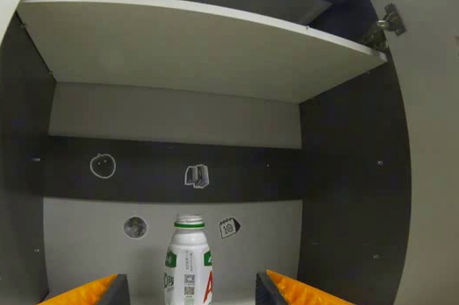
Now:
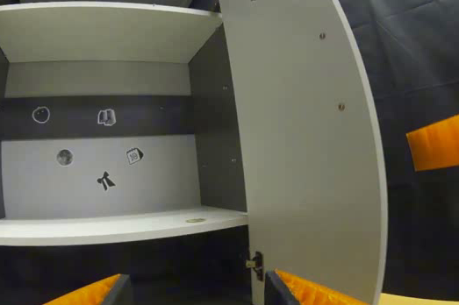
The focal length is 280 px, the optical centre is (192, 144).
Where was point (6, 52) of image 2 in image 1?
[51, 65]
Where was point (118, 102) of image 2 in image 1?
[212, 156]
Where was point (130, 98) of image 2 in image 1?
[229, 150]
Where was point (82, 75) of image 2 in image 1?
[165, 111]
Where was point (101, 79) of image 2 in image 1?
[191, 119]
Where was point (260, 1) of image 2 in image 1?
out of view
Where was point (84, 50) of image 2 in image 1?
[173, 76]
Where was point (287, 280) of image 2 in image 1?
on the gripper
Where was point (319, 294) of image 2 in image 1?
on the gripper
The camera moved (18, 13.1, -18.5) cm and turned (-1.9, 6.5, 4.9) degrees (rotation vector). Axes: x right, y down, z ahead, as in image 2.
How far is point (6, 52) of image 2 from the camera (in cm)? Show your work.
Same point in image 1: (51, 65)
Lens distortion: too large to triangulate
Estimated depth ≈ 57.0 cm
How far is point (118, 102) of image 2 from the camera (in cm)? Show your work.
Same point in image 1: (212, 156)
Lens distortion: too large to triangulate
Estimated depth ≈ 72.2 cm
